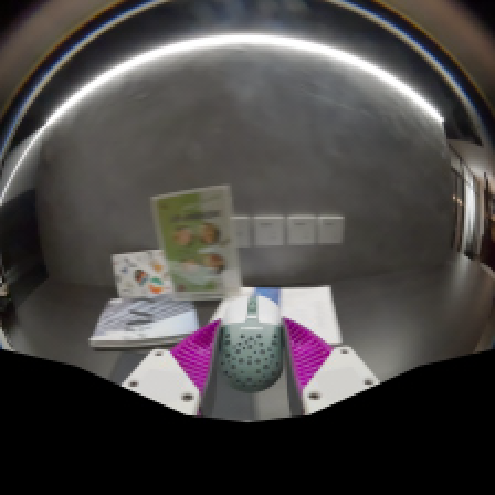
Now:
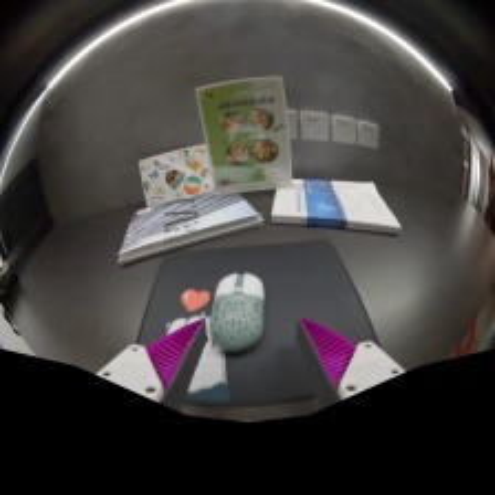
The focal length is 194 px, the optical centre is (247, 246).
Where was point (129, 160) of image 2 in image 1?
[106, 248]
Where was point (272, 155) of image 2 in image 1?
[220, 268]
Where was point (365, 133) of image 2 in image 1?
[327, 228]
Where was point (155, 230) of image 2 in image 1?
[119, 326]
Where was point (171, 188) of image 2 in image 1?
[138, 285]
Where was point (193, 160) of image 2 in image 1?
[156, 262]
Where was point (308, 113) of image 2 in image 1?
[261, 218]
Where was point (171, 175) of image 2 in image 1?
[138, 274]
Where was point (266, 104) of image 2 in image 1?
[213, 218]
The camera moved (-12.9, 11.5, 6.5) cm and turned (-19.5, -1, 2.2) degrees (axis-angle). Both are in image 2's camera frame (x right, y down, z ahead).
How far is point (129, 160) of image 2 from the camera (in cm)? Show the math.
Same point in image 1: (106, 248)
Lens distortion: too large to triangulate
Depth by eye ≈ 48.5 cm
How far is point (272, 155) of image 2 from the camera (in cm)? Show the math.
Same point in image 1: (220, 268)
Lens distortion: too large to triangulate
Depth by eye ≈ 45.3 cm
